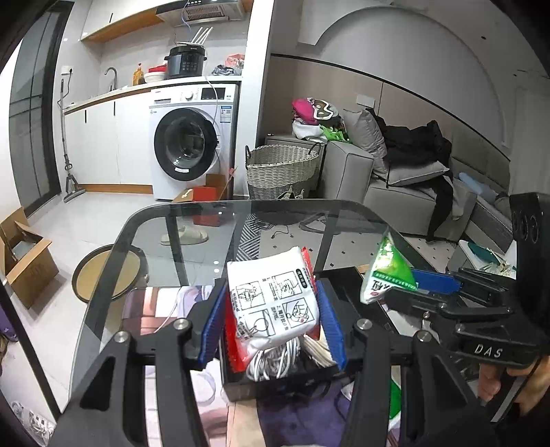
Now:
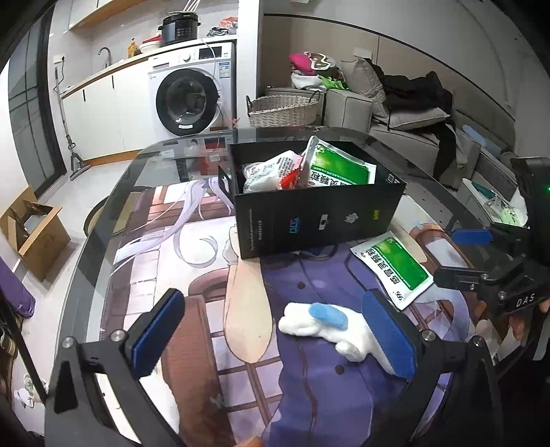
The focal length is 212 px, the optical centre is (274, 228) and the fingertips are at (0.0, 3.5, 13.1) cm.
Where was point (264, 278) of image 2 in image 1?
[260, 420]
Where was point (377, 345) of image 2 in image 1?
out of view
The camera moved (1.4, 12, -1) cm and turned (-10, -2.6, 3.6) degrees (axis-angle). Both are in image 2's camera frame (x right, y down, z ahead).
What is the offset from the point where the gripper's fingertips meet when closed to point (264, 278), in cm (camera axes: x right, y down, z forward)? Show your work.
In image 1: (260, 420)
Lens distortion: too large to triangulate
Estimated depth ≈ 18.8 cm
Right of the camera = (x − centre x) × depth ÷ focal length = (264 − 274) × 18.8 ÷ 212 = -0.9 cm
Down from the camera = (y − centre y) × depth ÷ focal length = (278 − 228) × 18.8 ÷ 212 = 4.4 cm
Offset = (right, down, depth) − fingertips = (-0.9, 4.4, 18.8) − (0.0, 3.5, 13.1) = (-0.9, 0.9, 5.7) cm
Between the fingers? no
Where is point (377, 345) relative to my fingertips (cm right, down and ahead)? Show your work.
In image 1: out of view, so can't triangulate
Estimated depth ≈ 12.0 cm
Right of the camera ≈ 7.4 cm
Down from the camera ≈ 8.3 cm
Offset = (right, down, depth) − fingertips = (7.4, 8.3, 12.0) − (0.0, 3.5, 13.1) = (7.4, 4.8, -1.1) cm
Between the fingers? no
